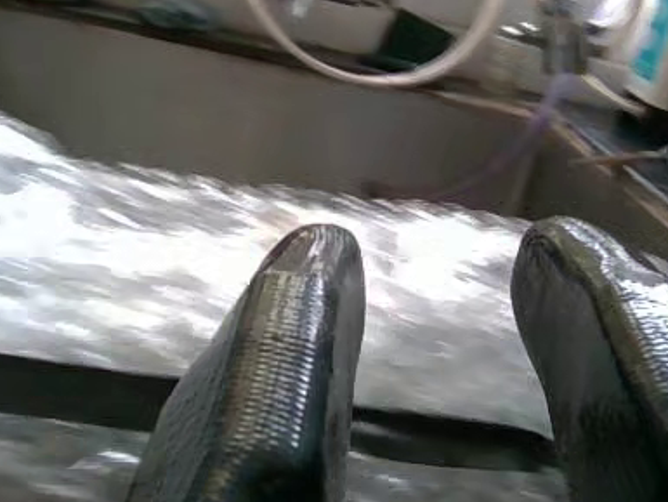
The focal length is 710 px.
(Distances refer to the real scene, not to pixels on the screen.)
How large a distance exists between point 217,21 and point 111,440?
1.686 ft

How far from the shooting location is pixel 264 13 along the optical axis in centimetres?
55.5

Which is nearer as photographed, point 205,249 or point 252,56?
point 205,249

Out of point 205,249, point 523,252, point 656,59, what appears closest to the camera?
point 523,252

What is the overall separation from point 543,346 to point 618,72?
598 mm

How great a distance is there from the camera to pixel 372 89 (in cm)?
59.8

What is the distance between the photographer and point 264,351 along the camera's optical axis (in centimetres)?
6.7

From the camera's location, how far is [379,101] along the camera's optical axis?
603 mm

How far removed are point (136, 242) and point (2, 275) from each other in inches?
1.09

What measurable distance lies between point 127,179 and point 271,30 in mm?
412

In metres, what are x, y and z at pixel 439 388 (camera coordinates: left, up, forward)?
(-0.023, -0.030, 0.153)

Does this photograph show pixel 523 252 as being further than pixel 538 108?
No

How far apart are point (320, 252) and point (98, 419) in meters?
0.078

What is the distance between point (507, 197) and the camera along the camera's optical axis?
63.0 centimetres

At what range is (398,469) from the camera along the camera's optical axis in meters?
0.147

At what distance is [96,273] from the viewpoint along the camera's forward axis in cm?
15.5

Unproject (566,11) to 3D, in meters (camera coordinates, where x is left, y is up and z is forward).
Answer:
(-0.161, 0.166, 0.457)

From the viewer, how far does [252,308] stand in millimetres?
73

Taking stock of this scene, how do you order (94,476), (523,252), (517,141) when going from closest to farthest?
(523,252), (94,476), (517,141)

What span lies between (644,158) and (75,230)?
43.2 cm

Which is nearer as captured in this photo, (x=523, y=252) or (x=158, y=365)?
(x=523, y=252)

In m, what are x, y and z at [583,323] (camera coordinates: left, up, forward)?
(-0.027, -0.008, 0.073)

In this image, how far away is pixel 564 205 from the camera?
1.735ft
